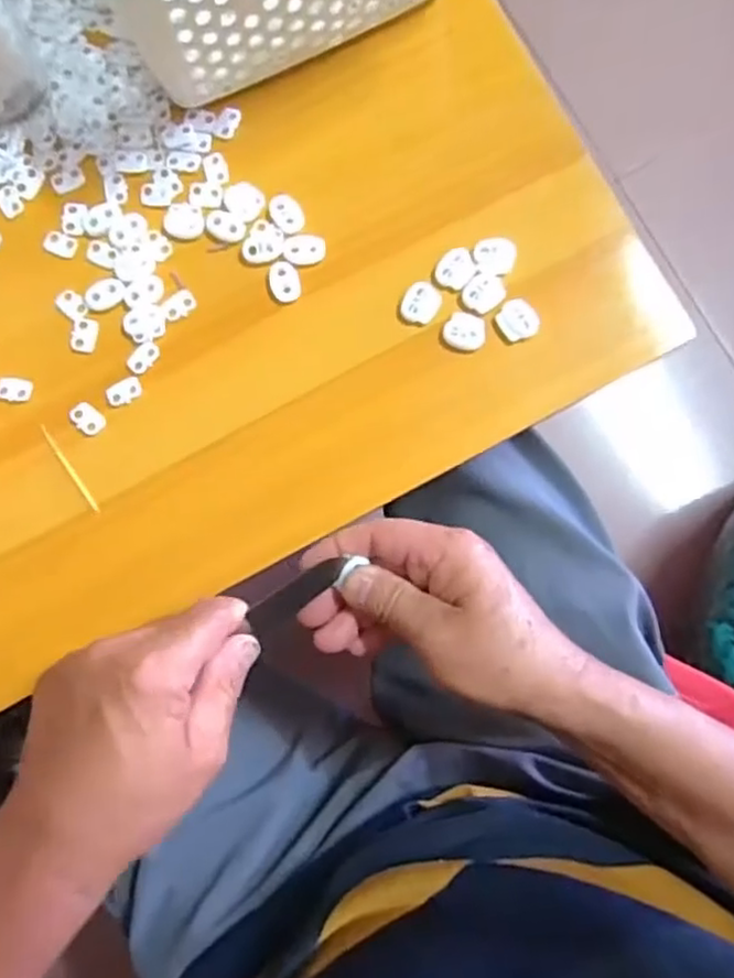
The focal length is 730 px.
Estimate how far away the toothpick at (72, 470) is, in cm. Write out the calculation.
Edges: (40, 427), (98, 512)
True size ≈ 5.6 cm
Size in the image = sqrt((98 - 40)^2 + (512 - 427)^2) = 103 px
Depth = focal length * true size / size in the image = 730 * 5.6 / 103 = 39.7 cm
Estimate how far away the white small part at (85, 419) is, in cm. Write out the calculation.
Edges: (73, 407), (100, 432)
True size ≈ 2.0 cm
Size in the image = sqrt((100 - 73)^2 + (432 - 407)^2) = 37 px
Depth = focal length * true size / size in the image = 730 * 2.0 / 37 = 39.5 cm
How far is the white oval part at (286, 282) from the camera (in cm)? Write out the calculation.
Edges: (285, 261), (285, 304)
True size ≈ 2.5 cm
Size in the image = 304 - 261 = 43 px
Depth = focal length * true size / size in the image = 730 * 2.5 / 43 = 42.4 cm
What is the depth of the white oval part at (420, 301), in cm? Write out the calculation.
Edges: (420, 281), (420, 326)
True size ≈ 2.5 cm
Size in the image = 326 - 281 = 45 px
Depth = focal length * true size / size in the image = 730 * 2.5 / 45 = 40.6 cm
